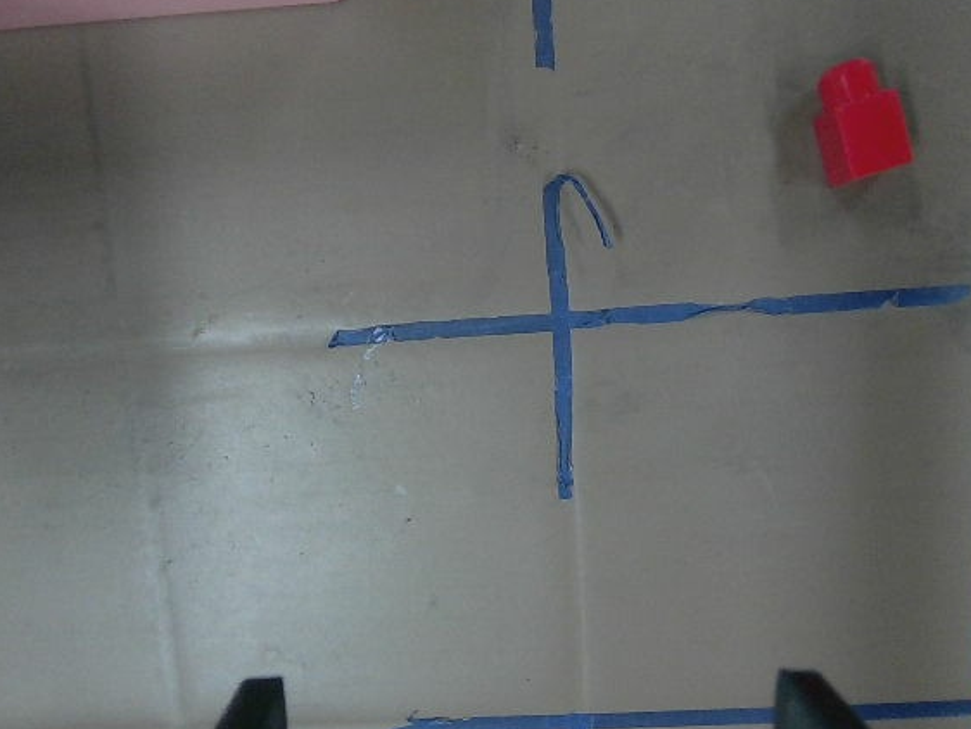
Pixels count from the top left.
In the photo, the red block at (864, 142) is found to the right of the gripper.
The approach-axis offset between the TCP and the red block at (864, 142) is 25.4 cm.
